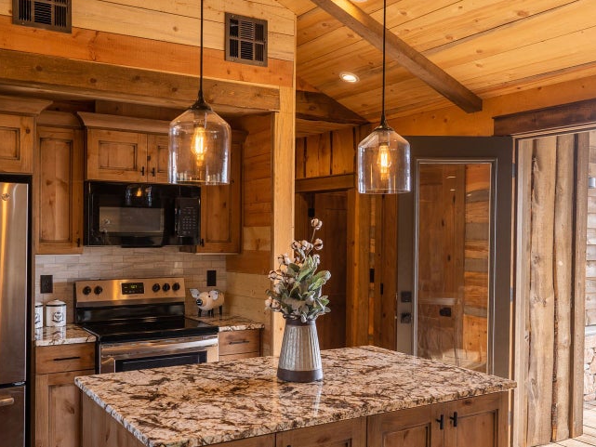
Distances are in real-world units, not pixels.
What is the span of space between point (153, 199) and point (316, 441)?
8.48 feet

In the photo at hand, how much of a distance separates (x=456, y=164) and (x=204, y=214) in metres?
1.82

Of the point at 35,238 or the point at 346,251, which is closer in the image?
the point at 35,238

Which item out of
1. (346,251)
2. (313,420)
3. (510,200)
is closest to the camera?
(313,420)

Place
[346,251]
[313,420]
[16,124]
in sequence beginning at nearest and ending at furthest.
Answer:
[313,420], [16,124], [346,251]

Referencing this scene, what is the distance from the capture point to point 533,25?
11.2 feet

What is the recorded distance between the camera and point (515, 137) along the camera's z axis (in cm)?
418

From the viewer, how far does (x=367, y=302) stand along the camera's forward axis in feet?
17.7

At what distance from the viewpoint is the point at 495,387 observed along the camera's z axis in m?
2.42

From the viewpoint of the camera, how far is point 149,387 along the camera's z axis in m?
2.28

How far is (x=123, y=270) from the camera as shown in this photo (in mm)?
4405

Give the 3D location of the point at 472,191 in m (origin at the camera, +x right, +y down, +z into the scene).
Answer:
(1.20, -0.21, 4.25)

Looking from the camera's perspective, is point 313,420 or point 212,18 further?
point 212,18

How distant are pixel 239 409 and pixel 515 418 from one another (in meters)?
2.98

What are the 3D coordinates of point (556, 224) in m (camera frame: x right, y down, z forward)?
(1.92, 0.01, 4.61)

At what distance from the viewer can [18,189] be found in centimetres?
341

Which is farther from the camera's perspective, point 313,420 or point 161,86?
point 161,86

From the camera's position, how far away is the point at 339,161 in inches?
226

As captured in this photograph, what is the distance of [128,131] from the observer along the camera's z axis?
4.06 metres

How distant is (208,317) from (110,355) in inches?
42.7

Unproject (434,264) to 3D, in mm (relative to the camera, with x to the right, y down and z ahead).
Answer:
(942, 284, 4261)

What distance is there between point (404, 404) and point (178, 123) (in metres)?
1.25

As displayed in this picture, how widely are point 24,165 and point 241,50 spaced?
151 cm
